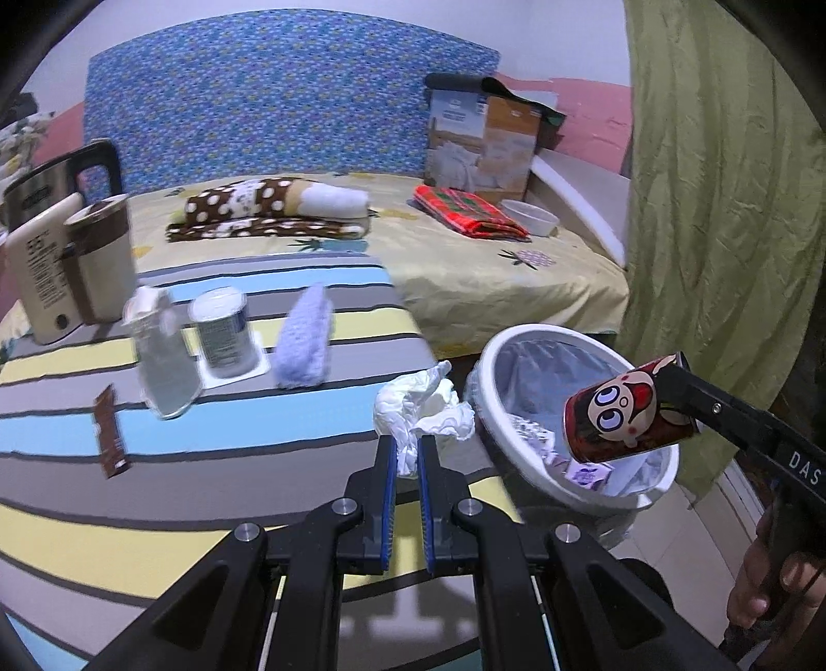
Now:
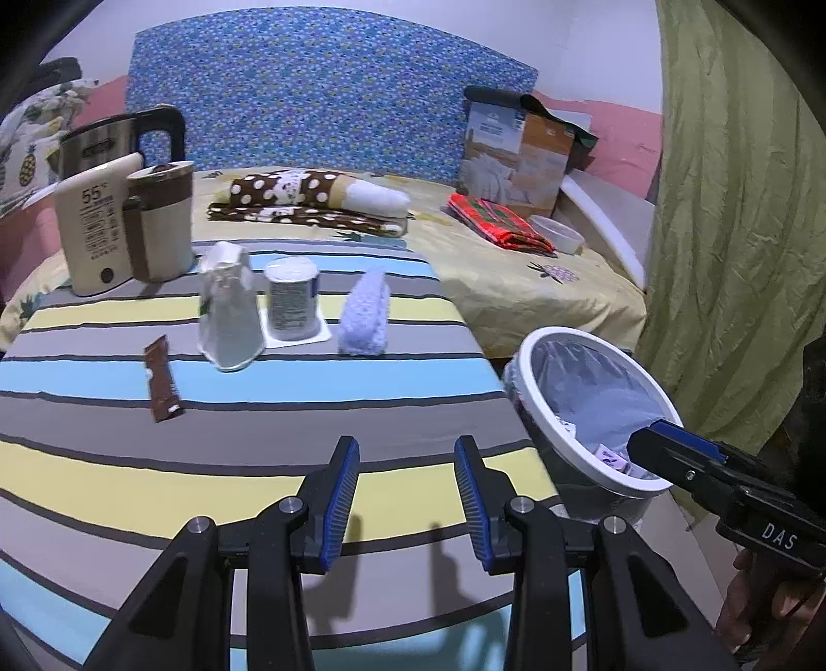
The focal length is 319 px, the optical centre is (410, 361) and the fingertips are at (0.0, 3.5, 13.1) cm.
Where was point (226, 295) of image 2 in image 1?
[148, 346]
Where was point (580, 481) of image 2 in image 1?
[548, 503]
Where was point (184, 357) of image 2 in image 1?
[128, 406]
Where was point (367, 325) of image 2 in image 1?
[300, 356]
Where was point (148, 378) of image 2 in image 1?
[97, 432]
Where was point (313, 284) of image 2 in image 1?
[238, 317]
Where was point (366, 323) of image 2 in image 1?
[299, 354]
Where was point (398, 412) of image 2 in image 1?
[339, 451]
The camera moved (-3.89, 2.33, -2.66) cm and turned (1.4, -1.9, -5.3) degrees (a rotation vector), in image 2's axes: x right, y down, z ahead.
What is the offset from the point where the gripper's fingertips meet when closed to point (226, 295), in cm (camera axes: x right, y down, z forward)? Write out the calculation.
Match in image 1: (148, 346)
Lens distortion: too large to triangulate
Depth by eye ≈ 19.0 cm
Right of the camera ≈ -12.6 cm
Down from the camera ≈ -4.6 cm
Offset = (right, down, depth) - fingertips = (-12.6, -4.6, 19.0) - (0.0, 3.5, 13.1) = (-12.6, -8.1, 5.9) cm
If I closed now, would that point be between the fingertips? no
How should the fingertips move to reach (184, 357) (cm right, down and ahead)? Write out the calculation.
Match in image 1: (128, 406)
Lens distortion: too large to triangulate
Depth by eye ≈ 21.8 cm
Right of the camera ≈ -18.9 cm
Down from the camera ≈ -0.4 cm
Offset = (right, down, depth) - fingertips = (-18.9, -0.4, 21.8) - (0.0, 3.5, 13.1) = (-18.9, -3.9, 8.7) cm
If I closed now, would that point be between the fingertips? no
